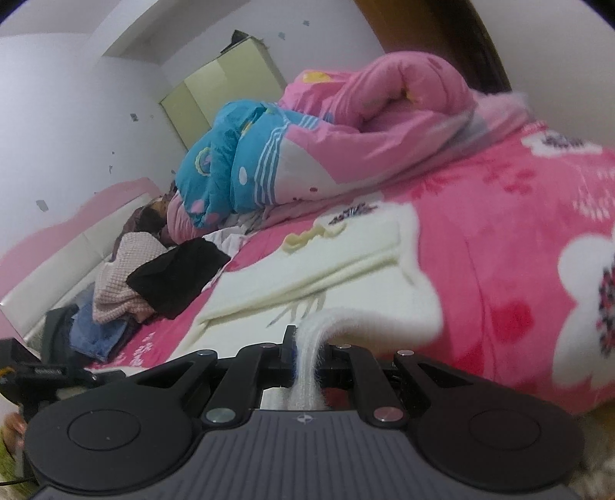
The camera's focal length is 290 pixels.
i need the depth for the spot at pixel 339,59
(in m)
2.145 meters
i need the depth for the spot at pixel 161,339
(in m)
0.593 meters
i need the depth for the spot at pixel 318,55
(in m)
2.157 meters
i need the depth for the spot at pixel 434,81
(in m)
0.549 meters
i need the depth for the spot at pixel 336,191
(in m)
0.724 meters
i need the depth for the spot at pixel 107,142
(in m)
1.532 meters
